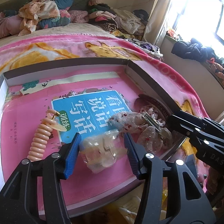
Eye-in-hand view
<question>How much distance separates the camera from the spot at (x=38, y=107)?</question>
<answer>About 13.4 cm.</answer>
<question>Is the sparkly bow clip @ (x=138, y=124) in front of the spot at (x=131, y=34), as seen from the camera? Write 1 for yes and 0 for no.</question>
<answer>1</answer>
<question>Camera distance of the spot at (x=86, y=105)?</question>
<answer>About 16.0 cm.</answer>
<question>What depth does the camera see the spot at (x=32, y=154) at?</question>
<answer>About 8.1 cm.</answer>
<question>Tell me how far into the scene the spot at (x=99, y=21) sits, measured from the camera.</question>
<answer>About 103.4 cm.</answer>
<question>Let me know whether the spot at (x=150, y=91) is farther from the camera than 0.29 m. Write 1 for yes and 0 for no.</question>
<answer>0</answer>
